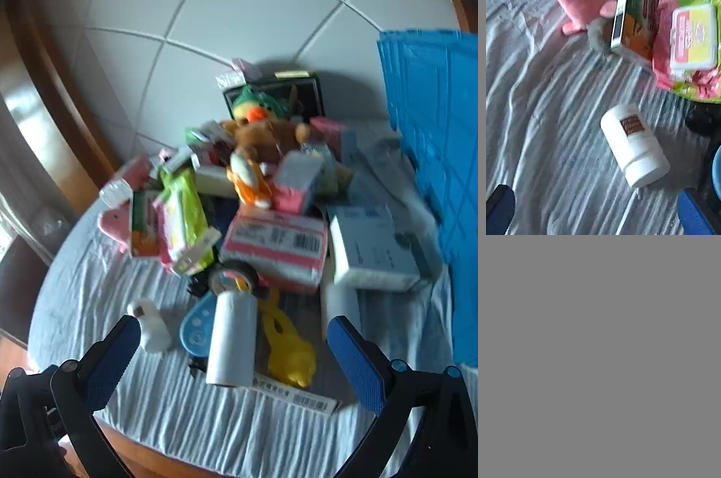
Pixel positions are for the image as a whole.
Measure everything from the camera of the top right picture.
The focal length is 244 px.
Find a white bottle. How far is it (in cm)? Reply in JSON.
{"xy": [634, 151], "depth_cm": 21.4}
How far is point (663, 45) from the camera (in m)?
0.29
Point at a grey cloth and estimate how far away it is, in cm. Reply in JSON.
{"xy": [500, 110], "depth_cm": 28.3}
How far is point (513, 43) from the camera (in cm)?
36.0
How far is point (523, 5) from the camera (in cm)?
43.8
